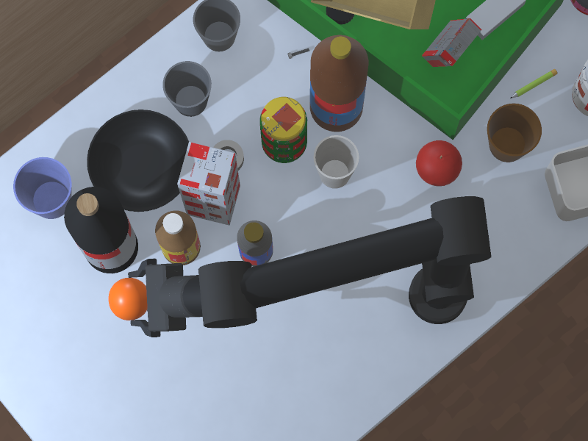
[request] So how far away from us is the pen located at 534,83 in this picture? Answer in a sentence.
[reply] It's 275 centimeters away.
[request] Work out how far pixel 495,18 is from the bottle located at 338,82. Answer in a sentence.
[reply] My estimate is 39 centimeters.
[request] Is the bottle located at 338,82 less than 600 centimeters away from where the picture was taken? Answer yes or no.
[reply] Yes.
